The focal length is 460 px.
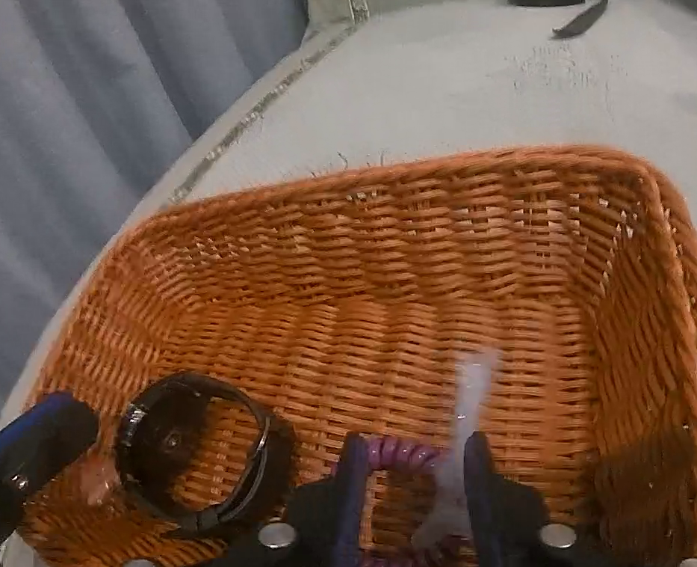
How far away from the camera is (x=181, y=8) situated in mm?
629

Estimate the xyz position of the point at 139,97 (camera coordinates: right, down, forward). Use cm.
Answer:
(-32.3, -28.5, 60.9)

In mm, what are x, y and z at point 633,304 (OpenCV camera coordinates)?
(97, 5, 136)

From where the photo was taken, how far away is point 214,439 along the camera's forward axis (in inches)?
7.42

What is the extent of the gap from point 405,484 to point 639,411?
0.082 meters

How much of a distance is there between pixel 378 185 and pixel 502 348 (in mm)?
87

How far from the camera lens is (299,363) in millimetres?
207

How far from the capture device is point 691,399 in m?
0.087

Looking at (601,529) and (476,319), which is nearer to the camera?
(601,529)

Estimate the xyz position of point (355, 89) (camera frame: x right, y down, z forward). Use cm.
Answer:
(0.2, -22.3, 49.8)

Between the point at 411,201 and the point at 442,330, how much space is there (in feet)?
0.187

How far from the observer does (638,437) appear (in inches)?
4.27

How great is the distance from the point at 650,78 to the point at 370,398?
0.398 meters

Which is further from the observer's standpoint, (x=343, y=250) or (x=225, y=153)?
(x=225, y=153)

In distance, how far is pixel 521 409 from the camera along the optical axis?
0.506 ft

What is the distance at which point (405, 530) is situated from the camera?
13.7 centimetres

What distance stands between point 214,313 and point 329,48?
0.622 m

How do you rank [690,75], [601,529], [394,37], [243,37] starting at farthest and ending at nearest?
[243,37] > [394,37] > [690,75] > [601,529]

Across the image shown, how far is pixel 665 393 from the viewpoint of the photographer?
3.94 inches

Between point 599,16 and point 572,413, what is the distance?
611 mm

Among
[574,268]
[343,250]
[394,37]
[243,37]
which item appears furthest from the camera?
[243,37]

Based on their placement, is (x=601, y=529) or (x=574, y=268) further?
(x=574, y=268)

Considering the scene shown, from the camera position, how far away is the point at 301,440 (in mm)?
175
